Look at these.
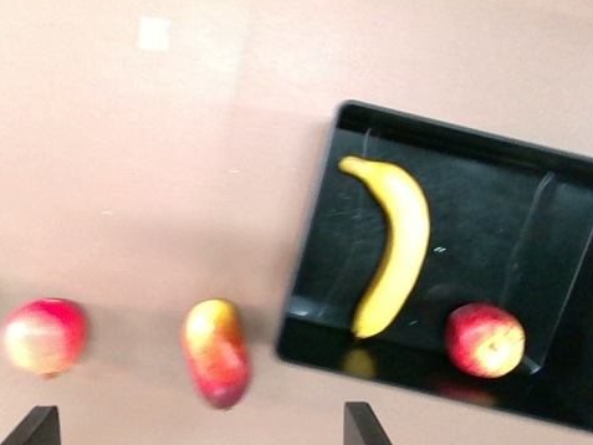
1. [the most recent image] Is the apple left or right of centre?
Right
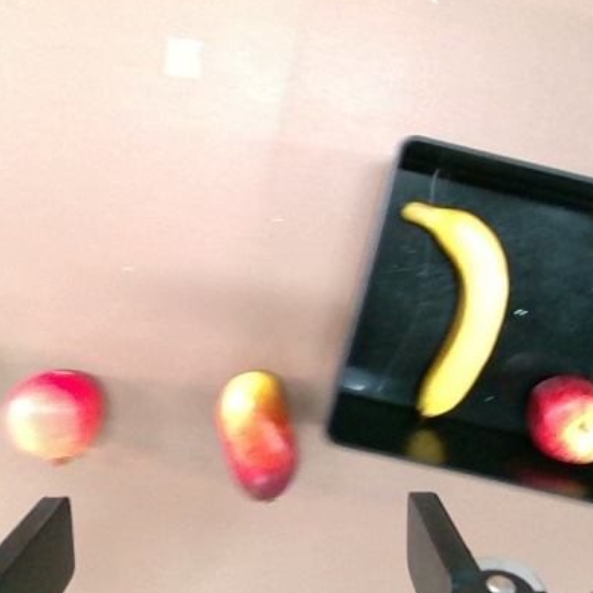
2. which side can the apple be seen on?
Right
